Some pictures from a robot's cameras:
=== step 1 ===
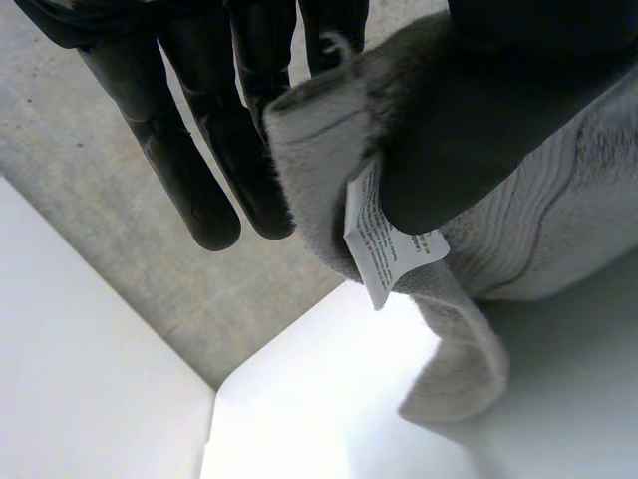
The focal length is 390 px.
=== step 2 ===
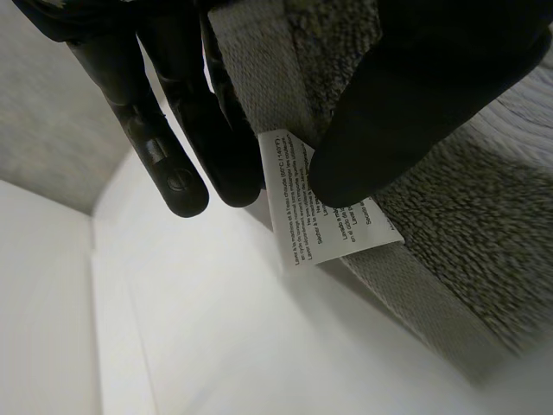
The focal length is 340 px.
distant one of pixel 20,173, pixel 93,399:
Pixel 20,173.
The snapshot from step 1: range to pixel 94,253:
666 mm.
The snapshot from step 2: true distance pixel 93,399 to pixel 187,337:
167 mm.
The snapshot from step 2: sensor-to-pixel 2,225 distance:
487 mm.
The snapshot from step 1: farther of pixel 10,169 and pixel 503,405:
Pixel 10,169.
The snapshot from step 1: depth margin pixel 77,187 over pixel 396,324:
145 mm.
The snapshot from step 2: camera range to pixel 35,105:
564 mm.
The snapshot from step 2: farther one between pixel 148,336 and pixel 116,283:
Pixel 116,283.
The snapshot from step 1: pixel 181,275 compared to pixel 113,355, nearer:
Pixel 113,355.
